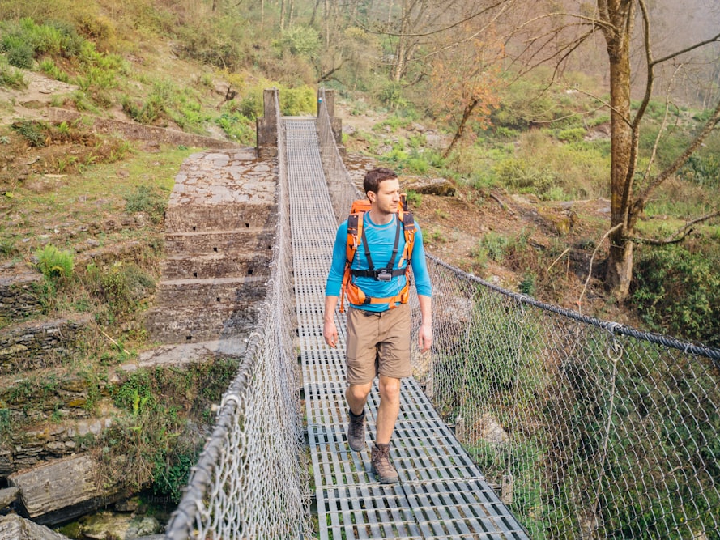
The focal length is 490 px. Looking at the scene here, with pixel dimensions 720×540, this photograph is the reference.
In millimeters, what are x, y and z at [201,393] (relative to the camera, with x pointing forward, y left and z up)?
(6282, 2034, -1580)

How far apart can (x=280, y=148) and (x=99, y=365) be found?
4.54 m

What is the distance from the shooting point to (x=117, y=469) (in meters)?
5.78

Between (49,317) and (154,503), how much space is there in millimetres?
2727

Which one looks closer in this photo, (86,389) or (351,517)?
(351,517)

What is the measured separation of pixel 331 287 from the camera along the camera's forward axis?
8.50ft

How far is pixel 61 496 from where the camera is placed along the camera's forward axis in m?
5.54

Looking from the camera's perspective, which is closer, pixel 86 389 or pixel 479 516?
pixel 479 516

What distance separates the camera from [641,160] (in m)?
17.0

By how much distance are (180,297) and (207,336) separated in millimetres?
782

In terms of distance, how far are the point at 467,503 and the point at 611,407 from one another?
0.96 metres

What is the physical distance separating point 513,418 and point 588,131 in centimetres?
2048

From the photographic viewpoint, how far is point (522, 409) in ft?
12.2

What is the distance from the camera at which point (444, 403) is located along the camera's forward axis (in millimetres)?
3648

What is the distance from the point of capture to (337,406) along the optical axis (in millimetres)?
3523

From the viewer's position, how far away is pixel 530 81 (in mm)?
20763

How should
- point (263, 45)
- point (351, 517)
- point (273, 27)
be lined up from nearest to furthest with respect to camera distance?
point (351, 517) → point (263, 45) → point (273, 27)

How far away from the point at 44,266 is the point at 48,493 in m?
2.84

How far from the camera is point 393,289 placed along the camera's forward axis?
8.18 ft

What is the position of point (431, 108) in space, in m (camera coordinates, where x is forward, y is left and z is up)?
(20.93, -3.09, 6.97)

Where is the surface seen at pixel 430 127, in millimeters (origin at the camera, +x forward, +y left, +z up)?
(19467, -2841, 5735)

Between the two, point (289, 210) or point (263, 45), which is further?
point (263, 45)

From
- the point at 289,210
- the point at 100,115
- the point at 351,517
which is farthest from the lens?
the point at 100,115
